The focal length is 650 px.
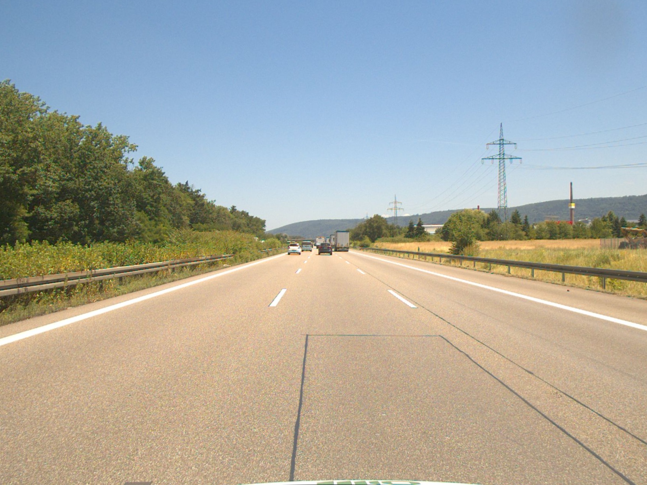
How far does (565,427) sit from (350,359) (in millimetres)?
3620

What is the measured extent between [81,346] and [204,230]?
34.2m

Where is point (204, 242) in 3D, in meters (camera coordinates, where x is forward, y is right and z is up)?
(39.52, -7.20, 0.01)

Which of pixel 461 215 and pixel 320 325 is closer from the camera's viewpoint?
pixel 320 325

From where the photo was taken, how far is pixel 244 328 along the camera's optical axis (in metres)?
11.8

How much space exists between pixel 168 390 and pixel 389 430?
259 cm

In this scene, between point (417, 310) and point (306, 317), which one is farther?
point (417, 310)

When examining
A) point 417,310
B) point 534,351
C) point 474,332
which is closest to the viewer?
point 534,351

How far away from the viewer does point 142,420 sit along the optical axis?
5.65 meters

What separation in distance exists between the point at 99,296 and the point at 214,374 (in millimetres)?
10693

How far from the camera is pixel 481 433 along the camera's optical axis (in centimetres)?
521

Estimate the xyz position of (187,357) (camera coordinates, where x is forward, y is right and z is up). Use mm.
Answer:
(8666, -1803, -1456)

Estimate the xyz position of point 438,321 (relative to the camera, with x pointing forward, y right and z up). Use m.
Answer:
(13.04, 2.30, -1.50)

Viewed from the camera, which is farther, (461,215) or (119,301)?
(461,215)

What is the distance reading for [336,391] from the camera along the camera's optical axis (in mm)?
6836

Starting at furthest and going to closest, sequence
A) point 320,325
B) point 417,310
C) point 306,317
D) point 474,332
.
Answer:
1. point 417,310
2. point 306,317
3. point 320,325
4. point 474,332

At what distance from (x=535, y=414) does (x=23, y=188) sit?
64054 mm

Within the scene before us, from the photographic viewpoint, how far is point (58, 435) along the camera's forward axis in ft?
17.1

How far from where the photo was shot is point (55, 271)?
53.0ft

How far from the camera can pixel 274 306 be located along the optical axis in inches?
627

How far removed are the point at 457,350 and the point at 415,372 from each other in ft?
6.74

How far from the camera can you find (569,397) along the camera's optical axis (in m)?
6.53

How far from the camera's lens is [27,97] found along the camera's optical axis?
8023 centimetres
